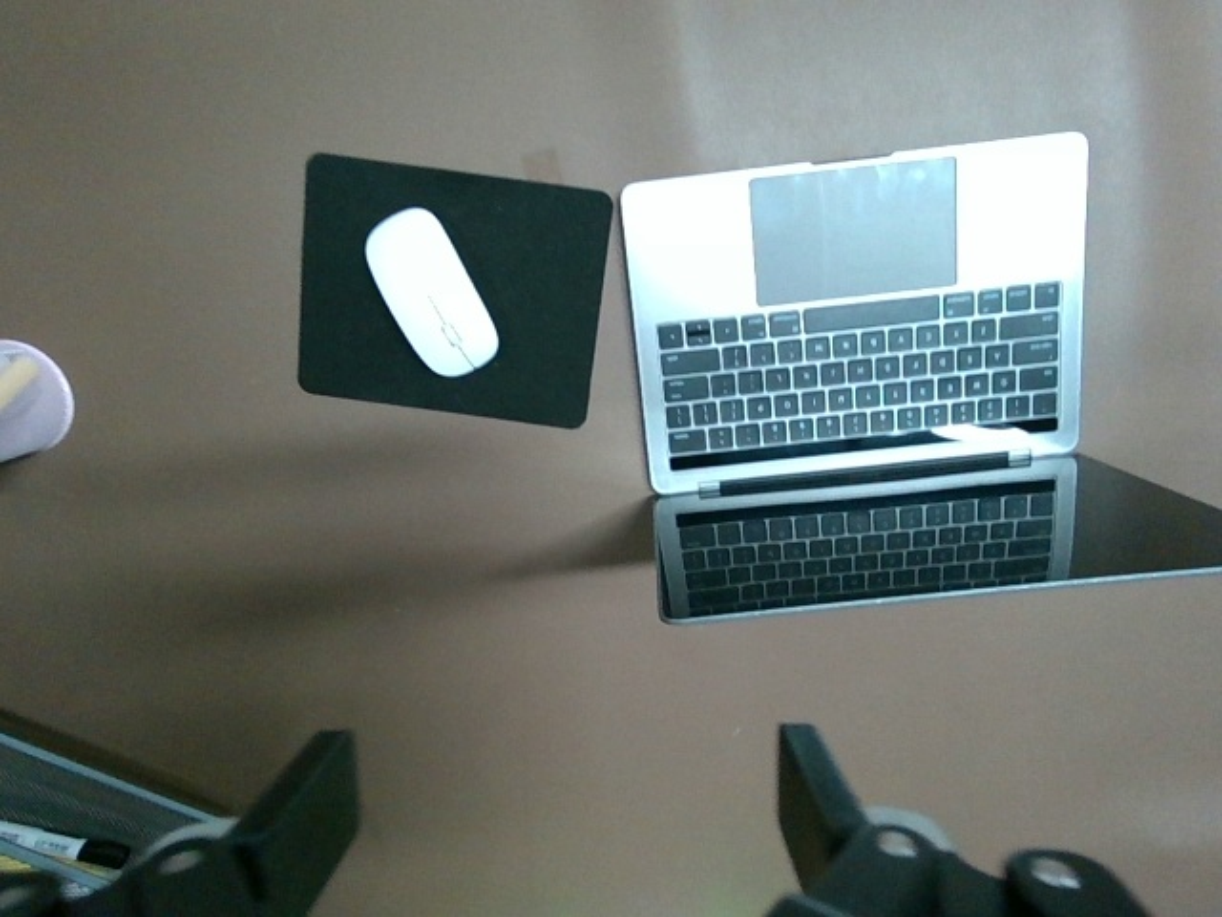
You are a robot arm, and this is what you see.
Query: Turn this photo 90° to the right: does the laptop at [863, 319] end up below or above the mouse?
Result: below
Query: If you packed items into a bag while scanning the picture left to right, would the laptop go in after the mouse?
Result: yes
